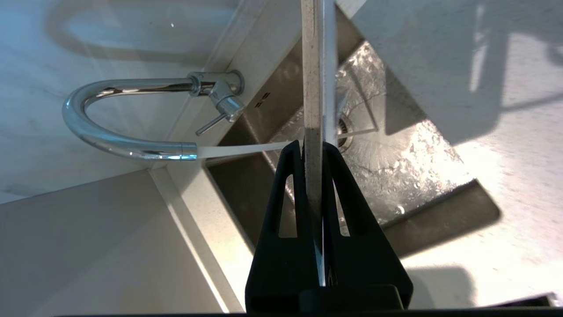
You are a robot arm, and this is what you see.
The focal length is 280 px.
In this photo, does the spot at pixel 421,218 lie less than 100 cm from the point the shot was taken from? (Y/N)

Y.

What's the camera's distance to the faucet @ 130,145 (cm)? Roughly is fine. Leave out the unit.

31

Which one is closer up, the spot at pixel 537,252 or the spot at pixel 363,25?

spot at pixel 537,252

